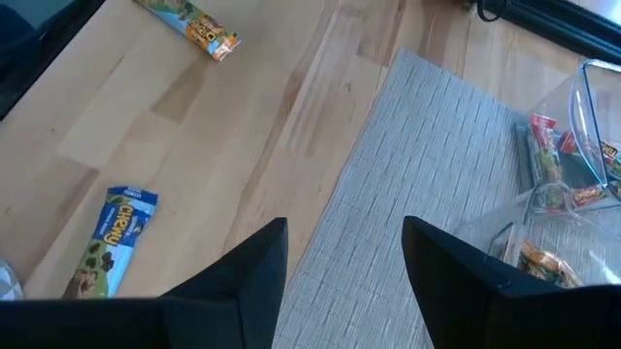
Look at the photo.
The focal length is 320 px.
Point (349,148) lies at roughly 33.9 centimeters from the camera.
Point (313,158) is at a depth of 32.6 centimeters.
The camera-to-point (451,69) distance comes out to 41.1 centimeters.
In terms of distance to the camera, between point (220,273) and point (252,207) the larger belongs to point (252,207).
